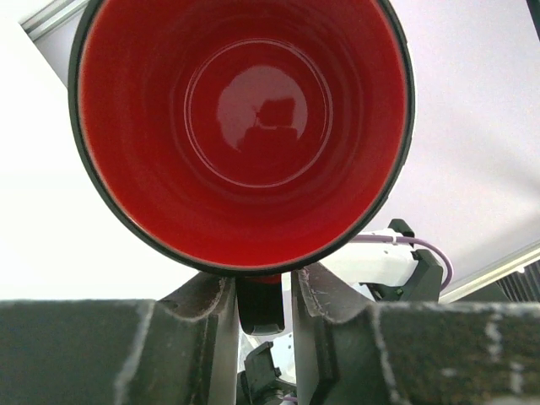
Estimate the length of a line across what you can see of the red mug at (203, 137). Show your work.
True span ≈ 8.7 cm
Edges: (75, 137), (410, 137)
Apparent span = 410 − 75 = 335 px
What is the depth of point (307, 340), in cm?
8.0
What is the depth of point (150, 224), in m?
0.09
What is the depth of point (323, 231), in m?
0.10
